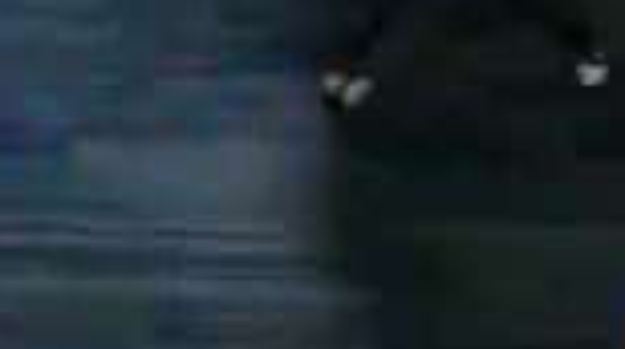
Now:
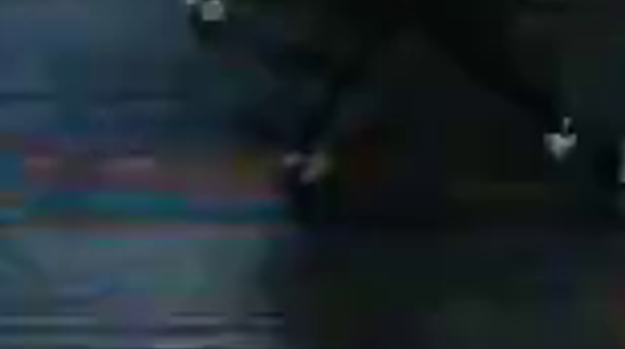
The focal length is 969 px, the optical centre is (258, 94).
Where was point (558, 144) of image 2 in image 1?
[590, 75]
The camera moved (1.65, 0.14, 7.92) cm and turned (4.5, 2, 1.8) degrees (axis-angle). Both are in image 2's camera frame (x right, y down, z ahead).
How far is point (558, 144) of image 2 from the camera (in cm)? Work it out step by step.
Match in image 1: (590, 75)
Lens distortion: small
Corrected for the turn = (590, 75) rotated by (-4.5, -2, -1.8) degrees = (553, 141)
Parallax in x = 553 - 558 = -5 px, too small to triangulate
Depth: about 132.6 cm
